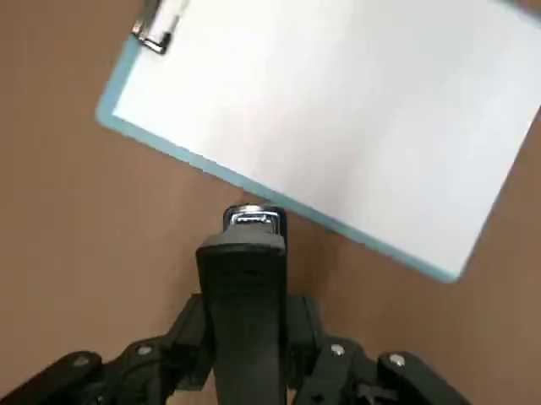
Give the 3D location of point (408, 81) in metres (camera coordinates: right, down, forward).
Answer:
(0.105, -0.097, 0.252)

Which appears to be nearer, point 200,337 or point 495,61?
point 200,337

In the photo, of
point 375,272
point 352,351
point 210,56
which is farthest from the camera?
point 375,272

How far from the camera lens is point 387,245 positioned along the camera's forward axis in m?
0.259

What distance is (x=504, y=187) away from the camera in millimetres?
264

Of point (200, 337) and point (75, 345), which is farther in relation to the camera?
point (75, 345)

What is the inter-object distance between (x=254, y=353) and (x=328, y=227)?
15.0cm

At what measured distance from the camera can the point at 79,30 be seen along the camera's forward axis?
23.3 centimetres

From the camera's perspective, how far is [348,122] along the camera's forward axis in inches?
9.85

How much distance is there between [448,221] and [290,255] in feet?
0.428

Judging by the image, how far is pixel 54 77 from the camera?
0.768ft

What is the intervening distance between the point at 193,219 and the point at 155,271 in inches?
1.92

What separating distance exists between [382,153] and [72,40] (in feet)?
0.799

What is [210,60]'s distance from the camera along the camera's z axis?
0.239 metres

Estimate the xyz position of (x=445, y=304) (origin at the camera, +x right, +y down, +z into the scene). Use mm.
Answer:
(142, 81, 267)

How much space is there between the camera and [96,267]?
0.802ft

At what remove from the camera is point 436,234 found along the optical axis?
0.262 m

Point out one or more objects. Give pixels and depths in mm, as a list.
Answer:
- paper (338, 110): 249 mm
- stapler (243, 288): 110 mm
- dark metal clip (156, 25): 234 mm
